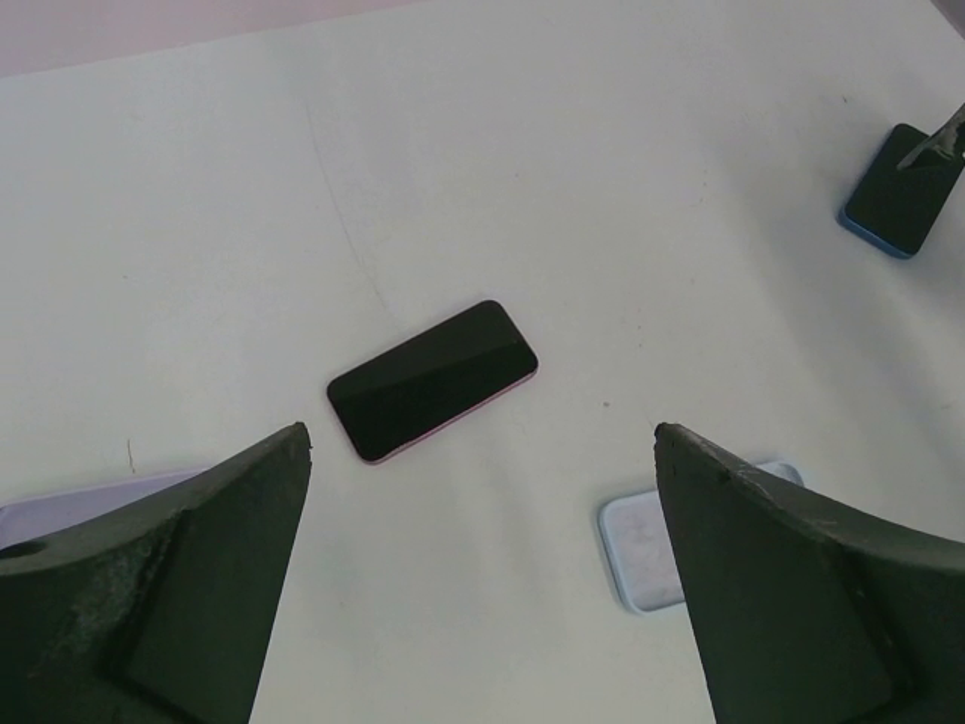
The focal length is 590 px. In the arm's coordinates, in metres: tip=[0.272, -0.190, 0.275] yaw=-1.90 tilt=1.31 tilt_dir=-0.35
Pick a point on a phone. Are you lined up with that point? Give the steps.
Phone: pixel (416, 388)
Going straight down, the gripper lands at: (462, 557)
Gap right in the picture ≈ -0.035 m
Gap up in the picture ≈ 0.117 m
Picture right, in the arm's axes = (cos(yaw), sin(yaw)) = (cos(-1.90), sin(-1.90)) = (-0.323, -0.946)
Picture up, in the arm's axes = (-sin(yaw), cos(yaw)) = (0.946, -0.323)
Move = gap right * picture right + gap up * picture up = -0.035 * (-0.323, -0.946) + 0.117 * (0.946, -0.323) = (0.122, -0.005) m
New position = tip + move = (0.272, -0.190) + (0.122, -0.005) = (0.394, -0.195) m
Length of the move = sqrt(0.122^2 + (-0.005)^2) = 0.122 m
Lined up (within 0.02 m)? 0.122 >= 0.02, so no
